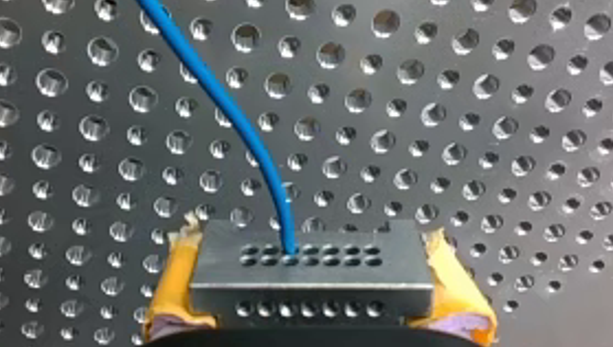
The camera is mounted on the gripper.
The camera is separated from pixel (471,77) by 22.8 cm.
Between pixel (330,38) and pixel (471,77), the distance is 5.2 cm.
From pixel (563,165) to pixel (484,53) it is 6.3 cm.
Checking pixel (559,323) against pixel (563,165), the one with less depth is pixel (563,165).
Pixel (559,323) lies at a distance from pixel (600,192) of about 7.6 cm.
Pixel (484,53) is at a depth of 22.3 cm.
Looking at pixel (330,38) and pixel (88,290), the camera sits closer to pixel (330,38).
